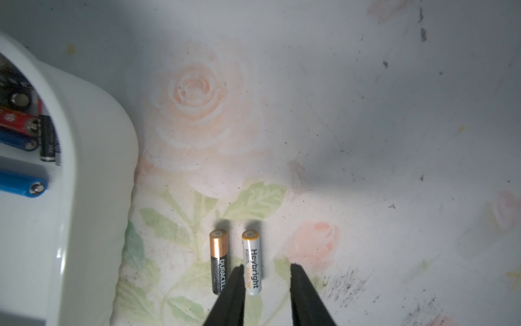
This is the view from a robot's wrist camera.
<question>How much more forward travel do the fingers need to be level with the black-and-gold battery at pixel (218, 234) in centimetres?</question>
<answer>roughly 4.5 cm</answer>
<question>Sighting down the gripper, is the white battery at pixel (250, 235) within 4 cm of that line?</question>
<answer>yes</answer>
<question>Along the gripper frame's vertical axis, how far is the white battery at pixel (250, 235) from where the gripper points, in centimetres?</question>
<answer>2.3 cm down</answer>
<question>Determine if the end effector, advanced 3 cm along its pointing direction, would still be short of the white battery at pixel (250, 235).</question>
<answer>yes</answer>
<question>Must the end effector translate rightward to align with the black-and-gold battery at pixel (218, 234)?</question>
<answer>no</answer>
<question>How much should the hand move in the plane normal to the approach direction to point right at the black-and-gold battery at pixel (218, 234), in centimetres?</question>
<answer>3.5 cm to the left / 2.2 cm down</answer>
